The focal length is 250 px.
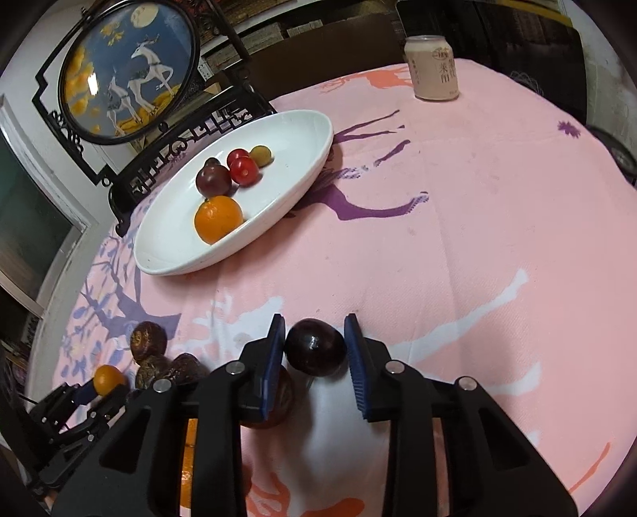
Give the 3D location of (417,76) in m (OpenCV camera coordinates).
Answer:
(0.130, -0.234, 0.228)

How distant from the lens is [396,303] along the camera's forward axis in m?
0.125

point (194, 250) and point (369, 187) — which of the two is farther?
point (194, 250)

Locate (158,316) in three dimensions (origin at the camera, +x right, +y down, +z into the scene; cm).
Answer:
(-14.7, 5.4, 19.2)

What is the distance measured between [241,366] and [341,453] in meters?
0.067

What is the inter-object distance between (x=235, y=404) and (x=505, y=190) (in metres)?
0.199

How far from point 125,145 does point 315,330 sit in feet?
5.388

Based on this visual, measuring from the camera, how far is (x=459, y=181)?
15.2 cm

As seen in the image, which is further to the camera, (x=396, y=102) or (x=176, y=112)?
(x=176, y=112)

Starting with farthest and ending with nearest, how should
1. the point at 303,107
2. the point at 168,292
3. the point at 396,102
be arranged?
the point at 303,107 > the point at 396,102 > the point at 168,292

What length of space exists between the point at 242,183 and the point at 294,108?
239mm

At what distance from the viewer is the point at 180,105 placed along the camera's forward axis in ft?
3.074

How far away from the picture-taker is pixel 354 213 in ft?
0.569

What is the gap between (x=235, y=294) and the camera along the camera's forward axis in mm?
171

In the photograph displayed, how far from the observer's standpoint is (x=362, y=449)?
0.284 ft

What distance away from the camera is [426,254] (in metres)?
0.133

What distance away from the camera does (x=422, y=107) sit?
0.776 feet

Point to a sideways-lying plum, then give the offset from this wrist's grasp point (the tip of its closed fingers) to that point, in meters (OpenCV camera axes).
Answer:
(315, 347), offset (-0.001, 0.003, -0.024)
